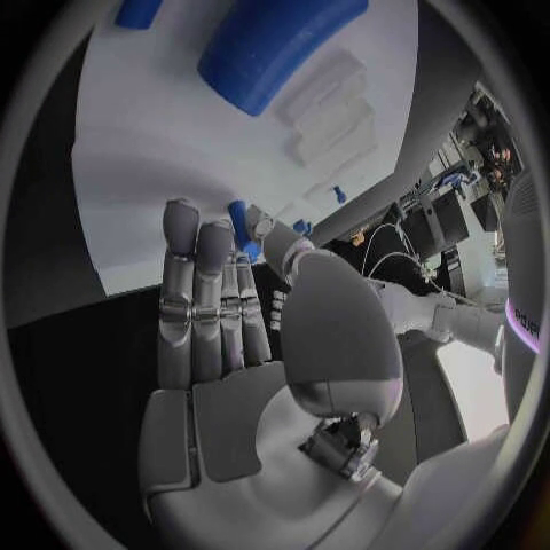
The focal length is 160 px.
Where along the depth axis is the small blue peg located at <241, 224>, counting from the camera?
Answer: ~121 millimetres
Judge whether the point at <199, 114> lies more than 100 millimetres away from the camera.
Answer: nope
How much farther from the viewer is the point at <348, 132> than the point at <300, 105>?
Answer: ~32 millimetres
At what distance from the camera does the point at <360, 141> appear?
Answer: ~125 millimetres
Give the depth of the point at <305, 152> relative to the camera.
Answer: ~121 millimetres
